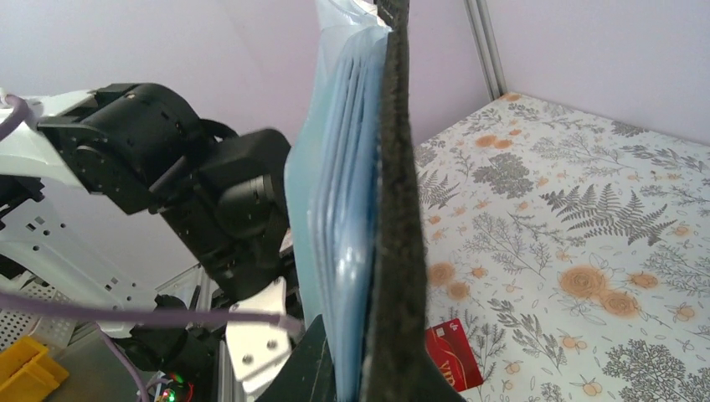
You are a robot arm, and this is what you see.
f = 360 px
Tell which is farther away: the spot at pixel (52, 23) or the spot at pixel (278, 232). the spot at pixel (52, 23)
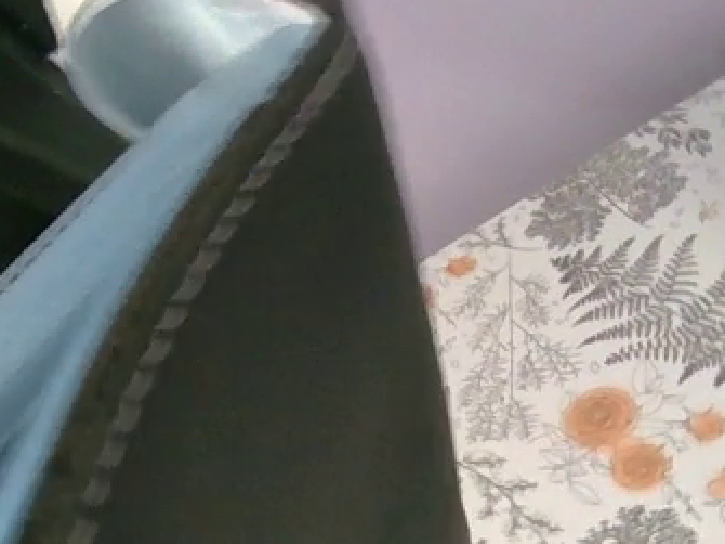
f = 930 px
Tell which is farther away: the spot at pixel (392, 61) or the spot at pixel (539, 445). the spot at pixel (392, 61)
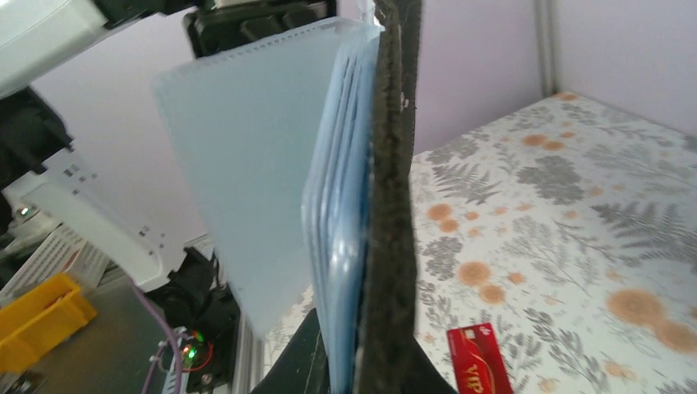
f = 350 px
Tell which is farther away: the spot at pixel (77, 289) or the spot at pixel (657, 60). the spot at pixel (77, 289)
